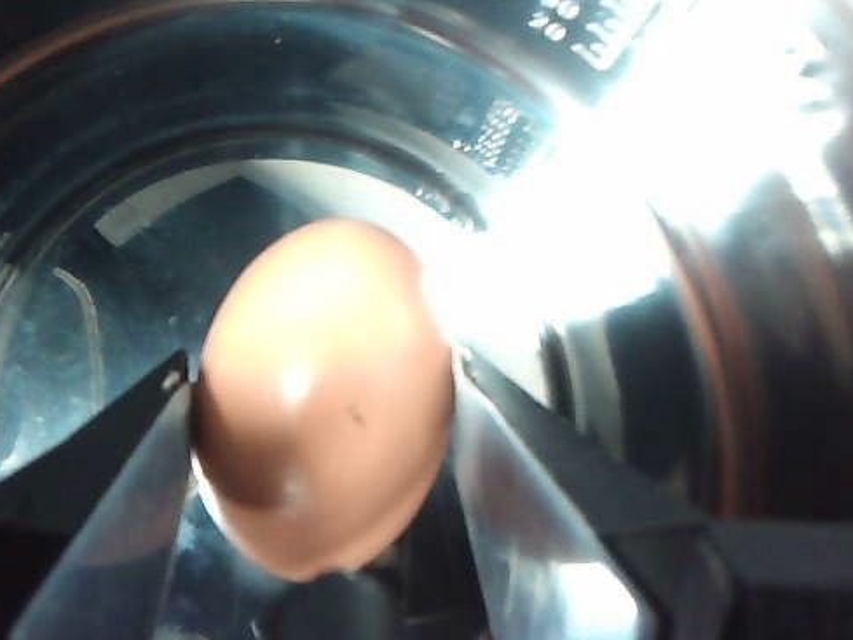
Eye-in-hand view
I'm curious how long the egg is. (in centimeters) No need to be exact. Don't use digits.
six centimetres
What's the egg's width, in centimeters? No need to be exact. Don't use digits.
four centimetres
